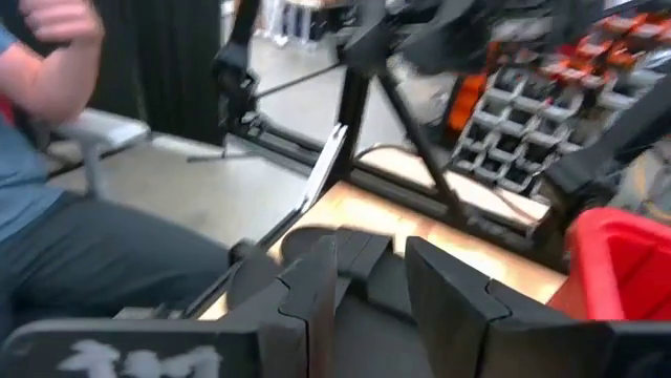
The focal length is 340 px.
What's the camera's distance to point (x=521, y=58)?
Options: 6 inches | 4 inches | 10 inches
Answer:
10 inches
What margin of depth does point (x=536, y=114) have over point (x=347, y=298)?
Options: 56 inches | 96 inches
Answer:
56 inches
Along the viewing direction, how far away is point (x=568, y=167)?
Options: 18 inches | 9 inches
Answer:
18 inches
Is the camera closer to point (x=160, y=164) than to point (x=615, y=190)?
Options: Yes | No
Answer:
No
